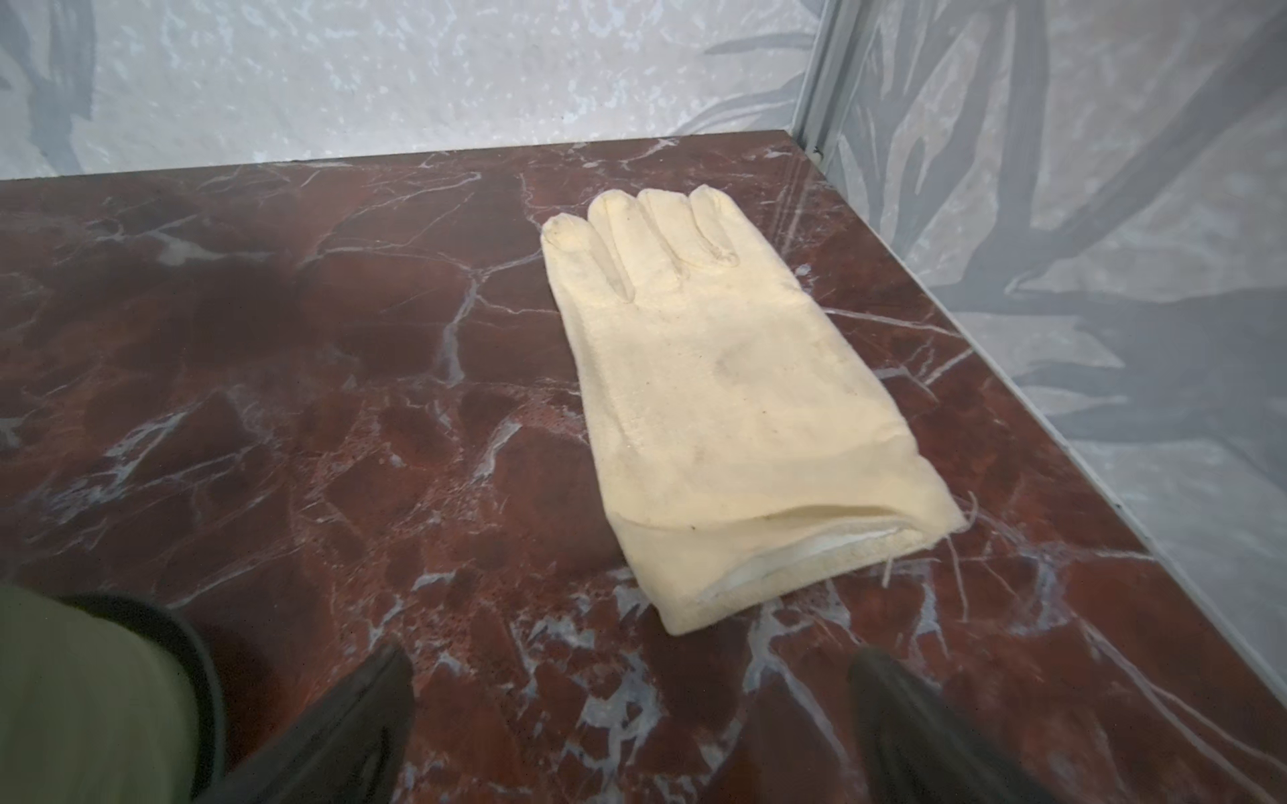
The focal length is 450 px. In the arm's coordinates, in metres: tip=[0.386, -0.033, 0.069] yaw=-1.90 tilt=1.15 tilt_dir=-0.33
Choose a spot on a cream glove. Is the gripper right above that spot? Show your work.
Cream glove: pixel (716, 390)
Going straight down, the gripper lands at: (627, 712)
Gap right in the image: about 0.041 m
Gap up in the image: about 0.120 m
Image right, in the arm's axes = (cos(yaw), sin(yaw)) = (cos(-1.90), sin(-1.90)) = (-0.323, -0.946)
Image up, in the arm's axes = (-sin(yaw), cos(yaw)) = (0.946, -0.323)
Move = gap right * image right + gap up * image up = 0.041 * (-0.323, -0.946) + 0.120 * (0.946, -0.323) = (0.100, -0.078) m
Goal = tip + move = (0.386, -0.033) + (0.100, -0.078) = (0.486, -0.111) m
Length of the move = sqrt(0.100^2 + (-0.078)^2) = 0.127 m
Lined up (within 0.02 m)? 0.127 >= 0.02, so no
